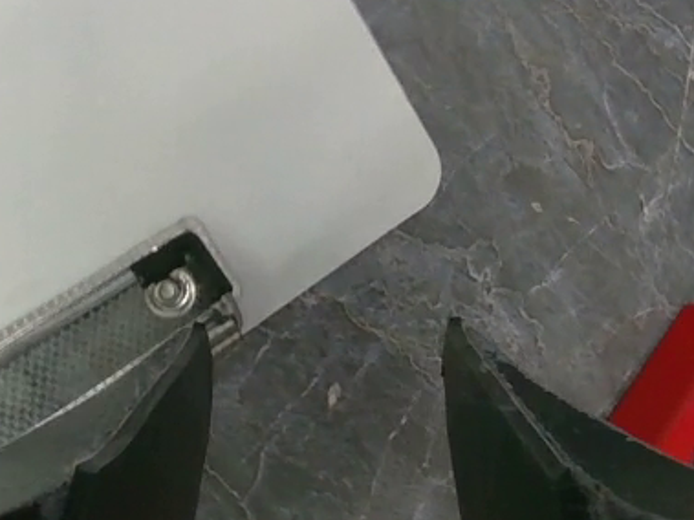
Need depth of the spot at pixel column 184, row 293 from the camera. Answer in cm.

17.3cm.

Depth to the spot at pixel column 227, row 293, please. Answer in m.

0.176m.

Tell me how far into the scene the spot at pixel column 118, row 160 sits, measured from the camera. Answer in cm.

16.8cm.

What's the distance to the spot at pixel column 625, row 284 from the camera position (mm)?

225mm.

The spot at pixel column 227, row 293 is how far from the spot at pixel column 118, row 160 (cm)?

3.7cm.

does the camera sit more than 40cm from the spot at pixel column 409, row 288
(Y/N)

N.

